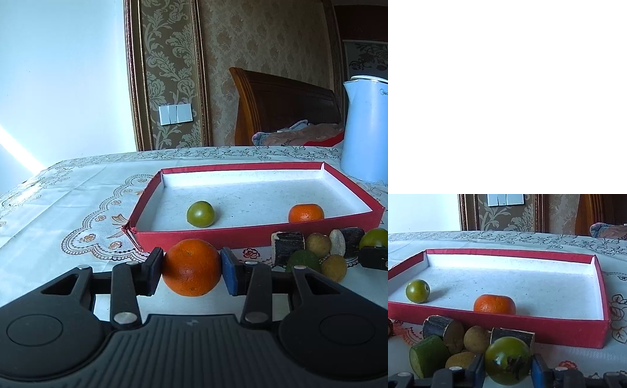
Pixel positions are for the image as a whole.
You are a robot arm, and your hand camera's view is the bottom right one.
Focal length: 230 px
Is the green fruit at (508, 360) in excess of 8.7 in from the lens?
No

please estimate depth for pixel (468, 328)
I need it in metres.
Roughly 0.239 m.

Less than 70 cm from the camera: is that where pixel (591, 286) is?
Yes

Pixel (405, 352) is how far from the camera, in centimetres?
About 22.6 cm.

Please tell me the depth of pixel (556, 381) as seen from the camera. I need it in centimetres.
It's roughly 9.4 cm from the lens.

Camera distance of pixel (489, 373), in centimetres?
Roughly 13.2 cm.

